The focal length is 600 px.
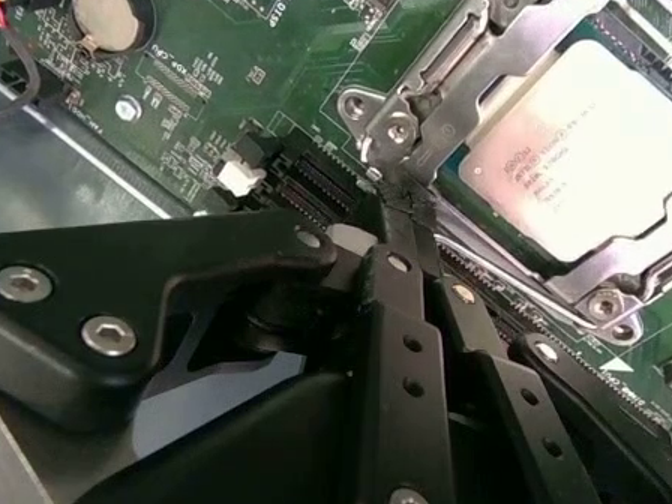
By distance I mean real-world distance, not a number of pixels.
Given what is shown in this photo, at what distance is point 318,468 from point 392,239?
2.62 inches

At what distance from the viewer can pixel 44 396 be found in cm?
6.7

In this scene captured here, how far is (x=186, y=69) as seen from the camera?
0.164 metres

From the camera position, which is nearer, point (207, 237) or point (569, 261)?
point (207, 237)

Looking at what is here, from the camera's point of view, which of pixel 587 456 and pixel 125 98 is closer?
pixel 587 456

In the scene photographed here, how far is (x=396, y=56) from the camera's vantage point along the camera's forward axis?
143mm

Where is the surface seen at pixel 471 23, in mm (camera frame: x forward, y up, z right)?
(127, 49, 29)

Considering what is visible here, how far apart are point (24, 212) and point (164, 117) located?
46 millimetres

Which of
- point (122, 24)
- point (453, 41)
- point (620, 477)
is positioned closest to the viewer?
point (620, 477)

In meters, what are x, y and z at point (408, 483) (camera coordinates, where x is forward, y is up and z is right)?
(0.066, -0.026, 0.008)

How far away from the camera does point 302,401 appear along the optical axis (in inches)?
3.16

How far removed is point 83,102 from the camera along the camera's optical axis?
0.181 meters

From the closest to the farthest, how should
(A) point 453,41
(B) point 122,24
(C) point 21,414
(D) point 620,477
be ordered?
1. (C) point 21,414
2. (D) point 620,477
3. (A) point 453,41
4. (B) point 122,24

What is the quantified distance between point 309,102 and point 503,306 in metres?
0.078

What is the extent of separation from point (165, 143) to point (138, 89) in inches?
0.66

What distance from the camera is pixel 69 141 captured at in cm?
18.1

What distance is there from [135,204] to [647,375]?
6.17 inches

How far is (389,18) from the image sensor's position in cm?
13.8

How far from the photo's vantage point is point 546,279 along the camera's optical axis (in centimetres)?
15.4

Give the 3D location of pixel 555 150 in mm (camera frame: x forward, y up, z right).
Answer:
(133, 23, 50)

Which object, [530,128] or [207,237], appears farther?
[530,128]

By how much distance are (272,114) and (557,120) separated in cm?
7.4

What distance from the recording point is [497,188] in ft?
0.467
